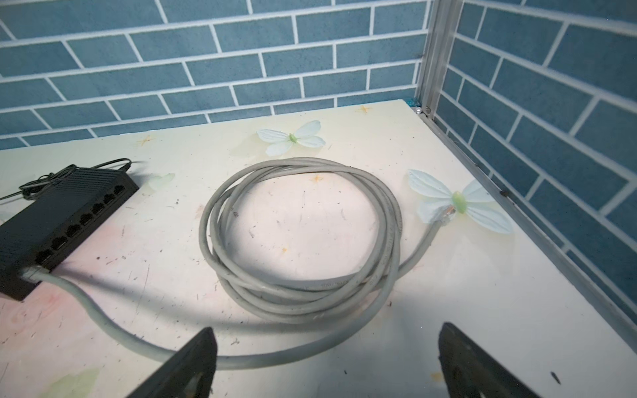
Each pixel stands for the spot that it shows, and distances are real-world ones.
The vector from the point at [147, 339] to the point at [275, 85] has a length of 15.4 inches.
The vector from the point at [115, 174] to the point at [179, 192] has a length of 2.8 inches.
The vector from the point at [332, 217] to the point at [389, 144] has a length of 6.1 inches.
Looking through the camera, the point at [389, 144] is about 12.8 inches away.
Comparing the point at [147, 339] and the point at [275, 85], the more distant object is the point at [275, 85].
The scene depth at the point at [115, 174] is 10.5 inches.
Looking at the point at [332, 217] and the point at [267, 189], what sits nearer the lens is the point at [332, 217].
From where the picture was taken, the point at [179, 192] is about 11.1 inches away.
